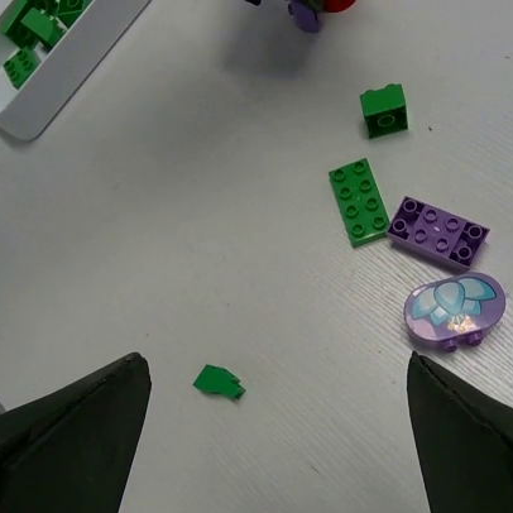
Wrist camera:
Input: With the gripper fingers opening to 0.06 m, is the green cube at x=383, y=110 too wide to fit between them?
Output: no
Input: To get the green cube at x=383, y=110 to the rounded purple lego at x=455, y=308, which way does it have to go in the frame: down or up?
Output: down
